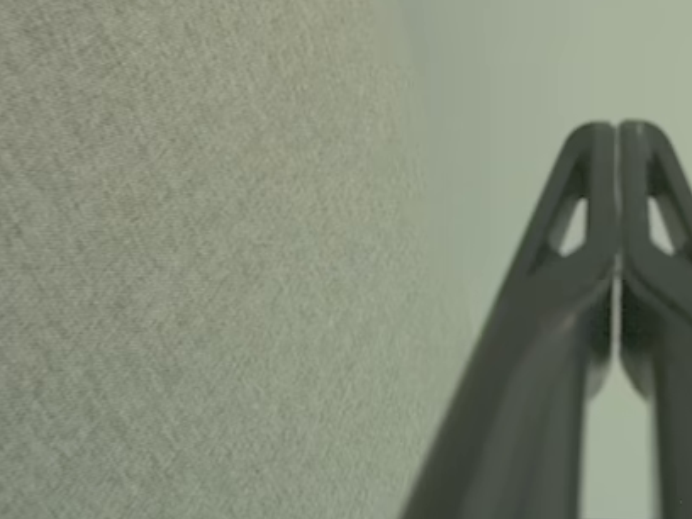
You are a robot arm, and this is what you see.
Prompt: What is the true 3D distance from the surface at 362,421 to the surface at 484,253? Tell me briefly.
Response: Somewhere around 573 millimeters.

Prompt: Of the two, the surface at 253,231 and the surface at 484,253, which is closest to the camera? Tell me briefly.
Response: The surface at 253,231, I think.

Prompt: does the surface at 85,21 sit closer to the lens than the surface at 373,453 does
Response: Yes.

